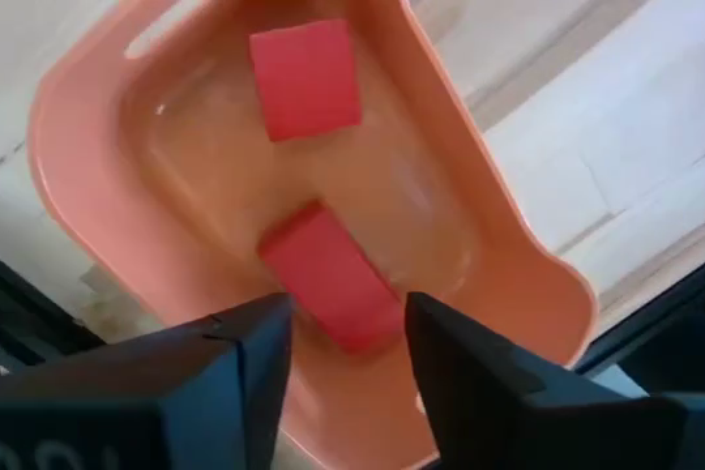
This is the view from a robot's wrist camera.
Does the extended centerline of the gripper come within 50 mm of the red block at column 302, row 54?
No

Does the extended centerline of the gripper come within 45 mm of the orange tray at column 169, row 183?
No

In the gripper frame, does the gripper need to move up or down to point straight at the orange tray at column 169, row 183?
Up

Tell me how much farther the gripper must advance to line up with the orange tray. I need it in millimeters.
60 mm

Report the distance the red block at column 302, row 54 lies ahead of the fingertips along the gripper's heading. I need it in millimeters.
37 mm

